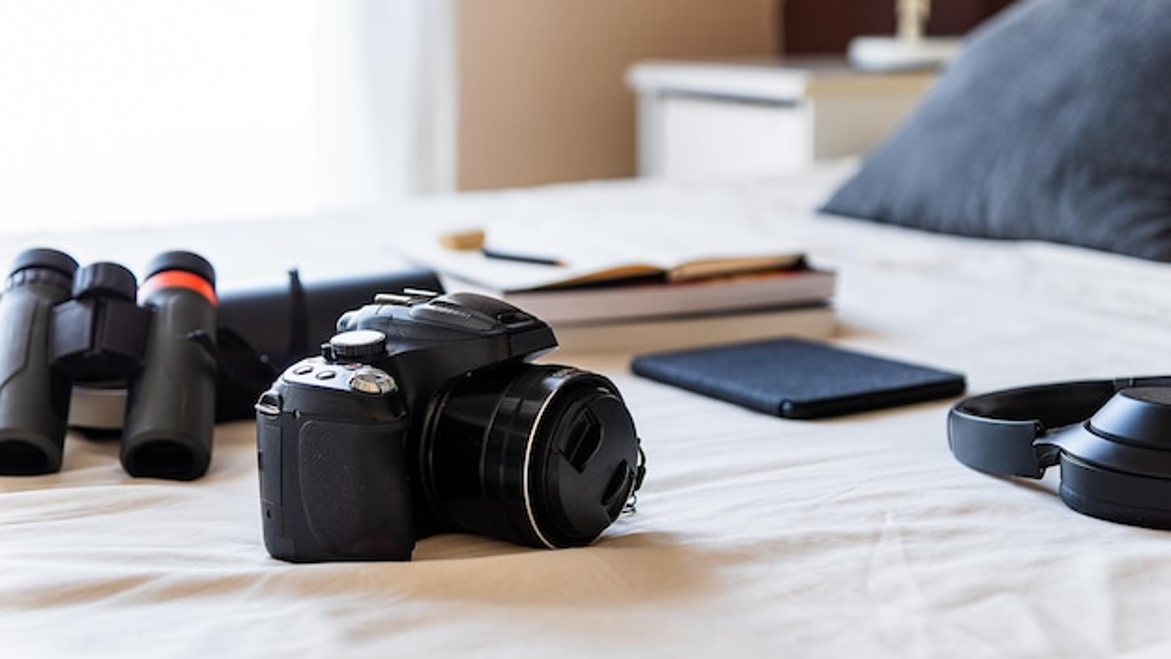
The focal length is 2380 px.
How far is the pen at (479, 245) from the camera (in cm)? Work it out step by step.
Edge pixels: (440, 236), (564, 263)
Real size across the line of sight ≈ 8.8 cm
Apparent size = √((564 - 440)² + (263 - 236)²) = 127 px
Depth = focal length · real size / apparent size = 2380 · 8.8 / 127 = 164.9 cm
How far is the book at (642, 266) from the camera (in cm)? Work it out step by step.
Edge pixels: (447, 285), (827, 269)
Real size across the line of sight ≈ 24.9 cm
Apparent size = √((827 - 447)² + (285 - 269)²) = 380 px
Depth = focal length · real size / apparent size = 2380 · 24.9 / 380 = 156.0 cm
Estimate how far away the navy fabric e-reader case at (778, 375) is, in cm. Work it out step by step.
Edge pixels: (636, 375), (962, 375)
Real size across the line of sight ≈ 18.9 cm
Apparent size = 962 - 636 = 326 px
Depth = focal length · real size / apparent size = 2380 · 18.9 / 326 = 138.0 cm
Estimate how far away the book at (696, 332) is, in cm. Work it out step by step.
Edge pixels: (558, 344), (835, 321)
Real size across the line of sight ≈ 17.9 cm
Apparent size = √((835 - 558)² + (344 - 321)²) = 278 px
Depth = focal length · real size / apparent size = 2380 · 17.9 / 278 = 153.2 cm
